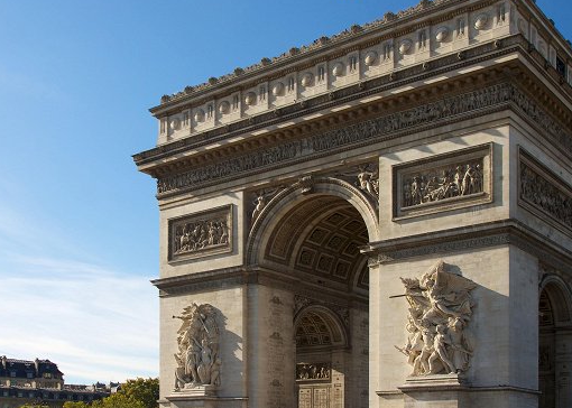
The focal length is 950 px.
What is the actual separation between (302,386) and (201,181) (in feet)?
35.3

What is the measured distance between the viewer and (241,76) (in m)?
40.4

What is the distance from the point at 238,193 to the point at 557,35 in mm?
14324

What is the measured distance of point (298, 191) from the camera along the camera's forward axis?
3781 cm

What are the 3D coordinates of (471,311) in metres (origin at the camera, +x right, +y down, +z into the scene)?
(6.16, 3.55, 31.41)

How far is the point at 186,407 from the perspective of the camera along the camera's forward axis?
128 ft

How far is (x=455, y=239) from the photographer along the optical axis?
32.2 metres

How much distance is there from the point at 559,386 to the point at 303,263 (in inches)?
462

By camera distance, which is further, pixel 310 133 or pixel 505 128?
pixel 310 133

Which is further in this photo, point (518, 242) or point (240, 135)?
point (240, 135)

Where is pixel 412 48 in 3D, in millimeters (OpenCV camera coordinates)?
(4648, -5723, 34789)

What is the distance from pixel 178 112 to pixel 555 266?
721 inches

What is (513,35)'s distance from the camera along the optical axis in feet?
104

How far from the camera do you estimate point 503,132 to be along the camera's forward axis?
104 feet

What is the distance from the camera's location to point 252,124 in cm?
3891

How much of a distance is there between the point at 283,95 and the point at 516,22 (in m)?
10.3

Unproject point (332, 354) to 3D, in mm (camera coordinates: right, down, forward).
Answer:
(2103, 6816, 42845)

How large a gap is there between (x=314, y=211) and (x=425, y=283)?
317 inches

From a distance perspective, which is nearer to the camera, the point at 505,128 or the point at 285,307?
the point at 505,128

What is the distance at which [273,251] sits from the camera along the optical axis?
39402 millimetres

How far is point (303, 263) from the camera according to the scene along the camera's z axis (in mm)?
41120
